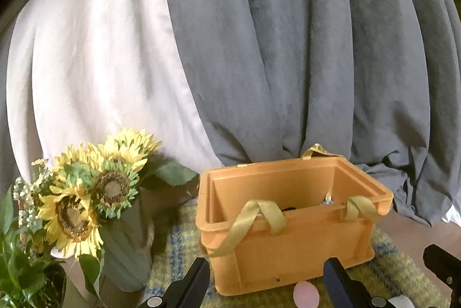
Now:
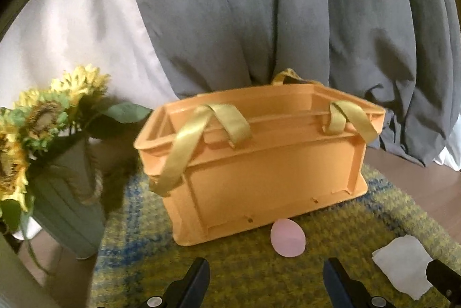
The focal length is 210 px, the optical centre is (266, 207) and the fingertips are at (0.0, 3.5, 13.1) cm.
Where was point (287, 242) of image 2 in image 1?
[305, 299]
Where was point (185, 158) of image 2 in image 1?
[237, 241]
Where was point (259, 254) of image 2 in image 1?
[283, 306]
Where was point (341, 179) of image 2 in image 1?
[352, 249]
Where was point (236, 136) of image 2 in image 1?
[276, 228]
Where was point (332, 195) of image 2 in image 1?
[344, 262]
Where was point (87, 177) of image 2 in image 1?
[141, 230]
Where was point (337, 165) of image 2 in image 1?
[349, 239]
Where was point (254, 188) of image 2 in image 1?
[283, 258]
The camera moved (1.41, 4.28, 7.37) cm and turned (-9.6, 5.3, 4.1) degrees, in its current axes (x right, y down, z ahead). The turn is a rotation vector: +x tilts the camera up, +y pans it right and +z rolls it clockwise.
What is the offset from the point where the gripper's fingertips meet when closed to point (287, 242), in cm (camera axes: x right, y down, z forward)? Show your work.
Match in image 1: (305, 299)
Lens distortion: too large to triangulate
Estimated depth ≈ 21.4 cm
Right of the camera = (x - centre x) * depth / focal length = (287 - 266) * 21.4 / 210 = 2.1 cm
Down from the camera = (y - centre y) * depth / focal length = (242 - 207) * 21.4 / 210 = 3.6 cm
Offset = (right, down, depth) - fingertips = (2.1, 3.6, 21.4) - (0.0, 3.5, 13.1) = (2.1, 0.1, 8.3) cm
Between the fingers? no
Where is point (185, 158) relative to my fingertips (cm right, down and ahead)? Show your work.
Match in image 1: (237, 241)
Lens distortion: too large to triangulate
Estimated depth ≈ 16.5 cm
Right of the camera ≈ -6.9 cm
Down from the camera ≈ -4.1 cm
Offset = (right, down, depth) - fingertips = (-6.9, -4.1, 16.5) - (0.0, 3.5, 13.1) = (-6.9, -7.6, 3.4) cm
Between the fingers? no
